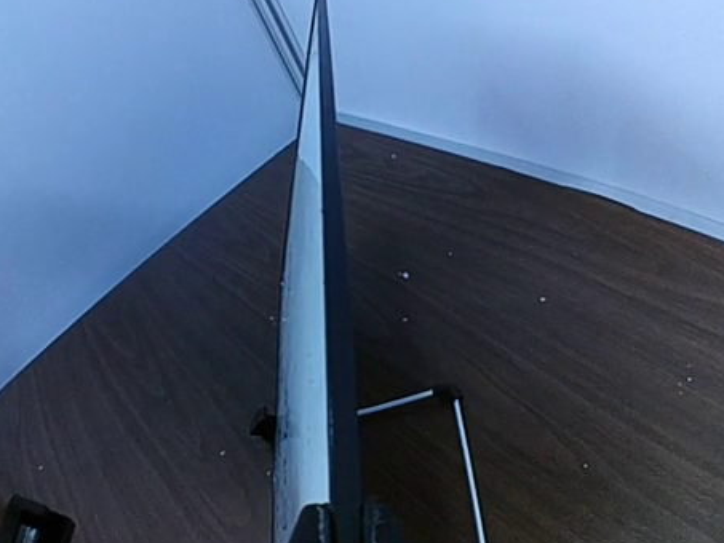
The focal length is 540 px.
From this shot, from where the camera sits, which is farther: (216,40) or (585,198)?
(216,40)

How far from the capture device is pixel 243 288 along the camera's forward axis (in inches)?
23.71

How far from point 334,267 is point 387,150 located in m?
0.586

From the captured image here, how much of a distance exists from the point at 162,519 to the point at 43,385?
0.315 metres

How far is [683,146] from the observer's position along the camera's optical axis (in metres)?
0.405

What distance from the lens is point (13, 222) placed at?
0.628 meters

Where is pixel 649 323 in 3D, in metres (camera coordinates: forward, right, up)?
(0.386, 0.227, -0.043)

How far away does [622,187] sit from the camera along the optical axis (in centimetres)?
49.3

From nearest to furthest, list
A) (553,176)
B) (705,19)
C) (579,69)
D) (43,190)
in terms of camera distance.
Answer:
(705,19), (579,69), (553,176), (43,190)

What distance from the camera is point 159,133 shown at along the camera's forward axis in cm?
72.8

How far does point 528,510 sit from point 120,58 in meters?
0.708

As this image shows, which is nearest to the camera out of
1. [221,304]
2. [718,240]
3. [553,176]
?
[718,240]

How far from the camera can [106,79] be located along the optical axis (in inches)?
25.49

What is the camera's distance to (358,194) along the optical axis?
25.48 inches

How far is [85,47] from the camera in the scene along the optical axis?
612 mm

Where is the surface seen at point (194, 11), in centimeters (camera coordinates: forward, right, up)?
(69.5, -24.1, 37.4)

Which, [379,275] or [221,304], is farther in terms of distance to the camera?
[221,304]

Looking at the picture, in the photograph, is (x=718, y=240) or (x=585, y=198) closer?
(x=718, y=240)

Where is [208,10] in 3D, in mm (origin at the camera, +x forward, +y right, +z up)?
(708, -223, 382)

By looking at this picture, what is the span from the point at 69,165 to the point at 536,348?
2.048 ft

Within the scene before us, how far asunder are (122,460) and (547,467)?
392mm

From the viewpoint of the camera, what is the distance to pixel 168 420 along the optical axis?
1.633 ft

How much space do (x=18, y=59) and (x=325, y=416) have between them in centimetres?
69.4
